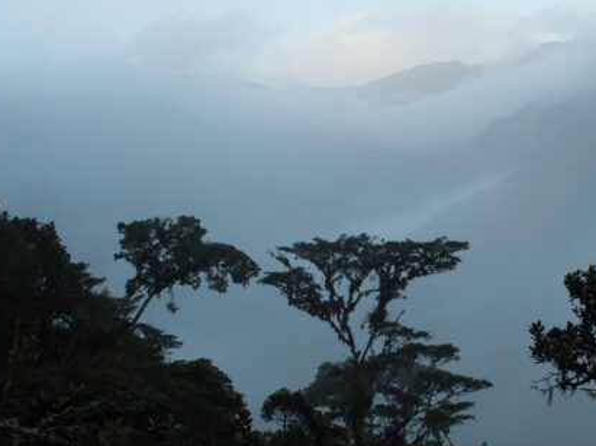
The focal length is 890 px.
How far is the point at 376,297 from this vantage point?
30262 millimetres

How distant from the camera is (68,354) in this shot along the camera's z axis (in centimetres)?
2373

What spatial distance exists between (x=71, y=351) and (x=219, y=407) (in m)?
3.86

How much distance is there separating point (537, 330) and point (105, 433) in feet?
25.6

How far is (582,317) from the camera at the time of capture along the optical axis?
1159 cm

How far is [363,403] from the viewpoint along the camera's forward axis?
27.8 metres

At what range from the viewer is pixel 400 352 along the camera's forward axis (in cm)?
3226

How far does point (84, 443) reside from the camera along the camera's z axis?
12.1m

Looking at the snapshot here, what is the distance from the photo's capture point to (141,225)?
34.7 m

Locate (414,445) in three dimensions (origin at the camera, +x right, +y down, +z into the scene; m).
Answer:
(3.84, 7.50, 29.71)

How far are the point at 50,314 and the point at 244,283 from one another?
29.5ft

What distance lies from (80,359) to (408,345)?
12.9 meters

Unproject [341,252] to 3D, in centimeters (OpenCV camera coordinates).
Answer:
(147, 98, 3026)

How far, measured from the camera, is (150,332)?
36.5m

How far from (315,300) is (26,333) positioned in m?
9.59

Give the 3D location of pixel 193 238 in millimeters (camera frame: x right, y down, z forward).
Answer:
(-3736, 609, 34934)

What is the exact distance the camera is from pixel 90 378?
21.4 m
